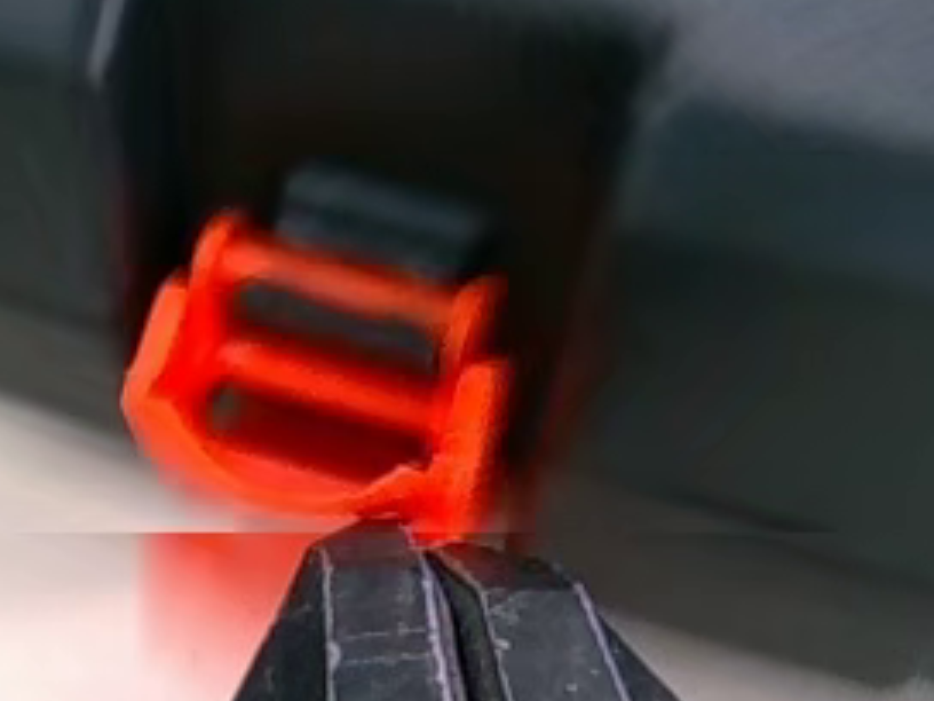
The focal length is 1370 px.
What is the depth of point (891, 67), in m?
0.088
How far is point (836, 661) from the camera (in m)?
0.129
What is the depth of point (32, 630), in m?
0.138
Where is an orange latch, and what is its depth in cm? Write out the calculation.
Pixel: (317, 372)
Opposite edges: (138, 337), (501, 428)
Size in the image = √((501 - 138)² + (428 - 337)²) = 374 px
True size ≈ 3.0 cm
Distance = focal length × true size / size in the image = 1370 × 3.0 / 374 = 11.0 cm
